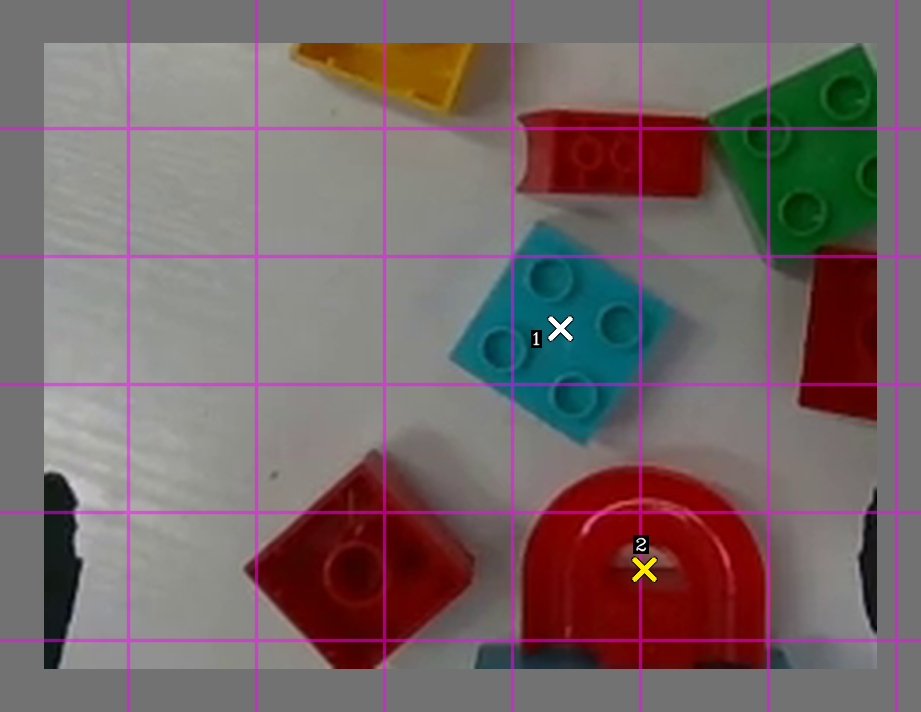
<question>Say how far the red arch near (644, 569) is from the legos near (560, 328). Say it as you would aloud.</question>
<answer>fifty-four millimetres</answer>
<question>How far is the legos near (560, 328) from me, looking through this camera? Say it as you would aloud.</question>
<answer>two hundred sixty-two millimetres</answer>
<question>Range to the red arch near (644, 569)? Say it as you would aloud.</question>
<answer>two hundred seventy-eight millimetres</answer>
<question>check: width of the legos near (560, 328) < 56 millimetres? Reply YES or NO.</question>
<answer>YES</answer>
